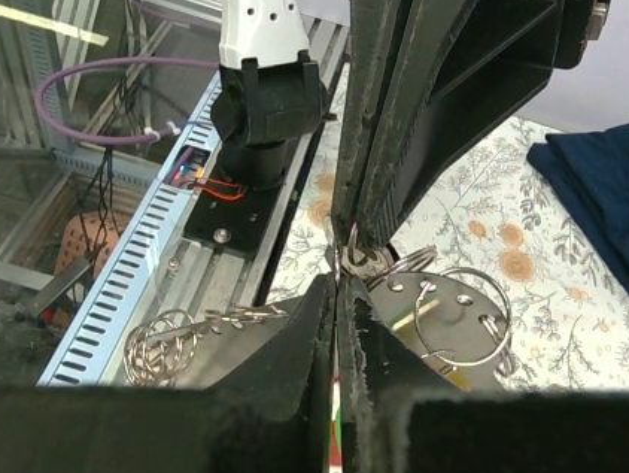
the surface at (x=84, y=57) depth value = 66.3 cm
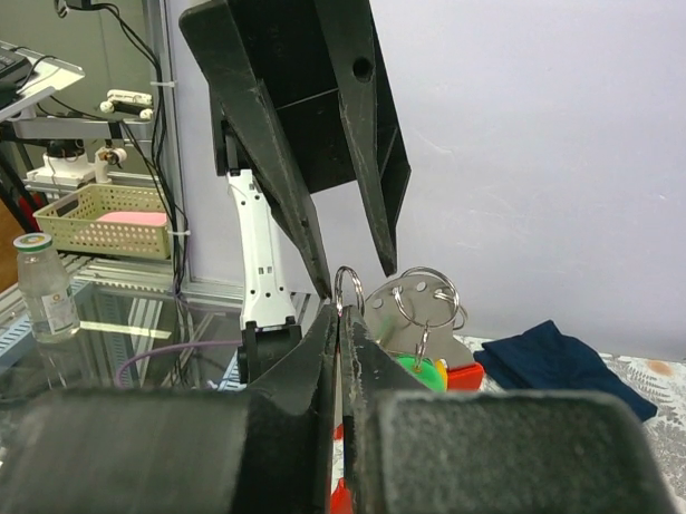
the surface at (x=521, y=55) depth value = 64.2 cm
